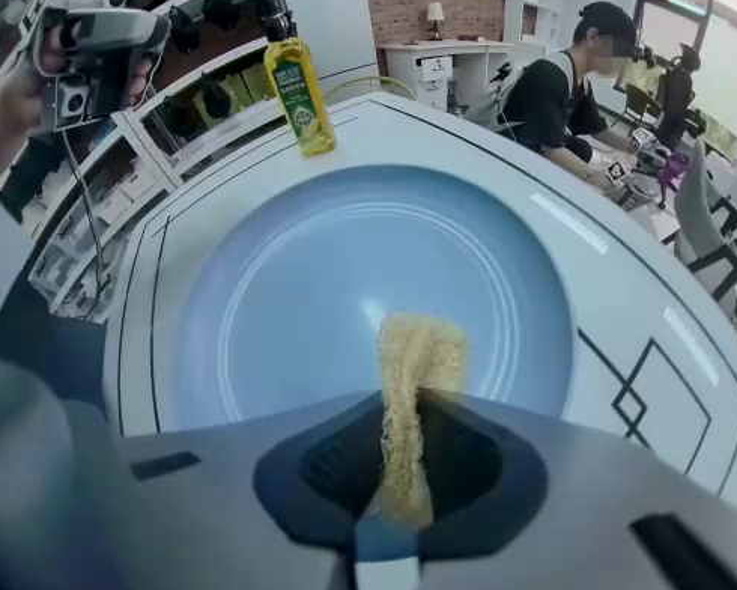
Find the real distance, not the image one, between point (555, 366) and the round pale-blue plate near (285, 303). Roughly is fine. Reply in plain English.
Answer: The estimated distance from the round pale-blue plate near (285, 303) to point (555, 366) is 0.18 m.
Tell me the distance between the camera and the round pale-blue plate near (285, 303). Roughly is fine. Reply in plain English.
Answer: The round pale-blue plate near (285, 303) lies at roughly 0.17 m from the camera.
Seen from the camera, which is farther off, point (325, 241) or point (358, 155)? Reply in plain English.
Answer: Looking at point (325, 241) and point (358, 155), the one further back is point (358, 155).
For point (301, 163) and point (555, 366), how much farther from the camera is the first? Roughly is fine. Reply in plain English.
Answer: Seen from the camera, point (301, 163) lies further off than point (555, 366) by about 0.19 m.
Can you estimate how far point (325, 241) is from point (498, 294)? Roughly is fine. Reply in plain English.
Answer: In the real scene, point (498, 294) and point (325, 241) are separated by 0.14 m, point to point.
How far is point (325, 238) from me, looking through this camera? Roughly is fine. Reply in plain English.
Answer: Seen from the camera, point (325, 238) lies at a depth of 0.19 m.
